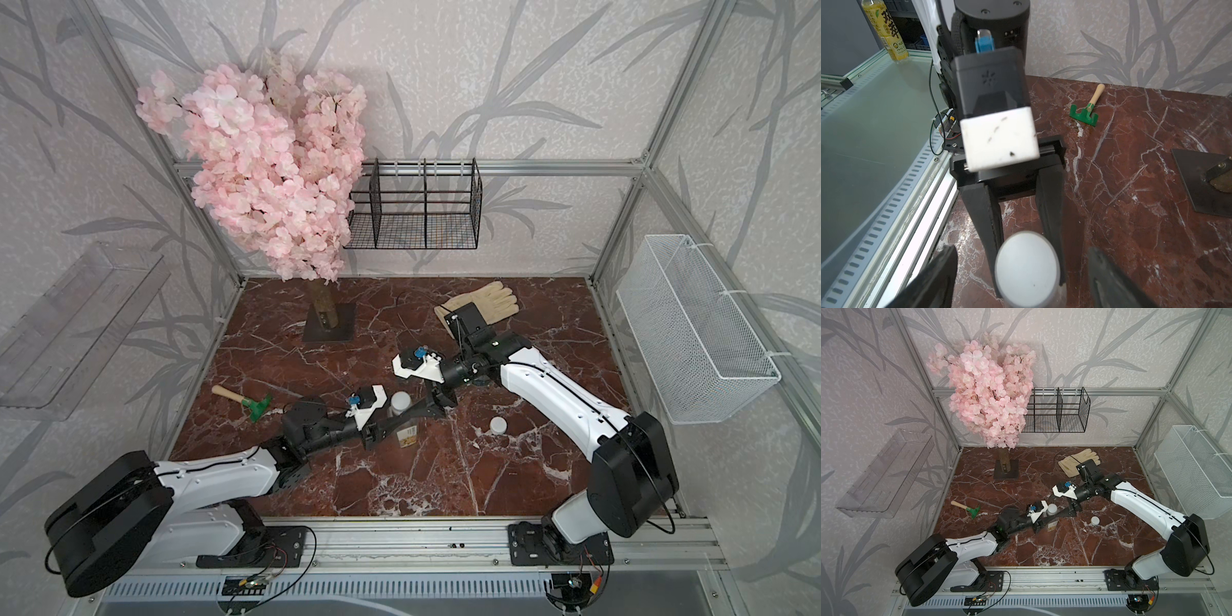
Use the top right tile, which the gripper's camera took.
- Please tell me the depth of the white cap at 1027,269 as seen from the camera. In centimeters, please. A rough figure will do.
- 10 centimeters
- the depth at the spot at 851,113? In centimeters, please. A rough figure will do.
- 50 centimeters
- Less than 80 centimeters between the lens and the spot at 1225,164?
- Yep
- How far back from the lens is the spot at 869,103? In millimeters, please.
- 523 millimeters
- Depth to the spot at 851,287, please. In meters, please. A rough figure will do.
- 0.26 meters
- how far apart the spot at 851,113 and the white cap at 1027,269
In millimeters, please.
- 678 millimeters
